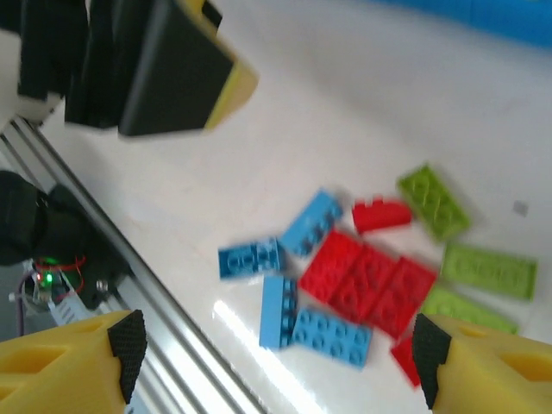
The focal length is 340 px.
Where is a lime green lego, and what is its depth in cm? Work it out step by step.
Position in the image: (424, 193)
Edges: (410, 173), (456, 234)
Size in pixels = √((456 − 410)² + (234 − 173)²) = 76 px
Real size ≈ 6.4 cm
Distance = focal length × real size ÷ size in pixels = 340 × 6.4 ÷ 76 = 28.6 cm
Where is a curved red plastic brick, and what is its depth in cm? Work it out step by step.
Position in the image: (380, 215)
Edges: (354, 218), (408, 207)
Size in pixels = √((408 − 354)² + (218 − 207)²) = 55 px
Real size ≈ 4.5 cm
Distance = focal length × real size ÷ size in pixels = 340 × 4.5 ÷ 55 = 27.8 cm
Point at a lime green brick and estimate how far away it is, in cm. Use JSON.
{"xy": [442, 301], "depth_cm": 27.1}
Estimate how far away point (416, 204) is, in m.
0.29
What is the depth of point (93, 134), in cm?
50.3
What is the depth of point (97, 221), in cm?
44.7
